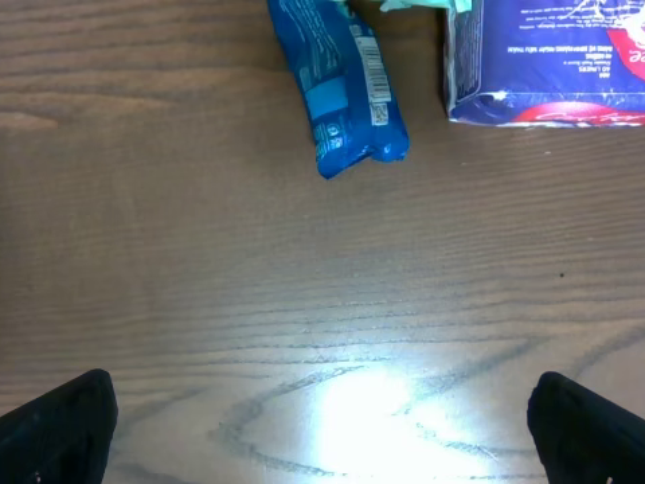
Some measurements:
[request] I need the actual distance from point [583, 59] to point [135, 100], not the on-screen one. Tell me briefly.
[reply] Roughly 0.250 m.
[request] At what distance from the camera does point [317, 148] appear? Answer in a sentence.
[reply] The camera is 0.240 m from point [317, 148].
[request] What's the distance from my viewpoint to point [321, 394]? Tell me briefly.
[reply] About 0.279 m.
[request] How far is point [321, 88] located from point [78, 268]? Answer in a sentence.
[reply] They're about 0.191 m apart.
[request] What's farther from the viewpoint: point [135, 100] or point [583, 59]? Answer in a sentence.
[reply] Point [135, 100] is the more distant one.
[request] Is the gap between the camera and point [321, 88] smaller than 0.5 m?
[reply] yep
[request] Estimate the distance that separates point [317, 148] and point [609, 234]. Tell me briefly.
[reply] About 0.186 m, straight-line.
